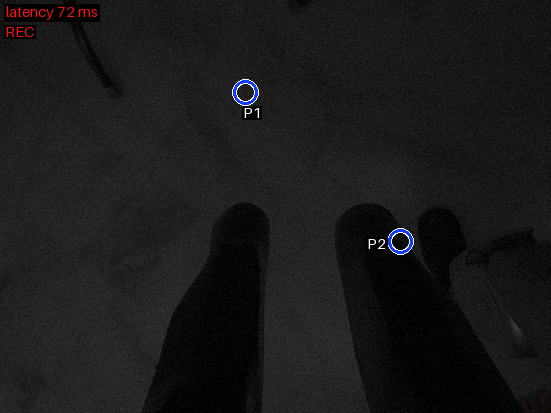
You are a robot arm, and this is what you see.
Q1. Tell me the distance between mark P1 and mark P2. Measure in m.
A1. 0.611

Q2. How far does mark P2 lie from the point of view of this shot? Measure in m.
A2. 0.083

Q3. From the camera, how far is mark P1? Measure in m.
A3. 0.648

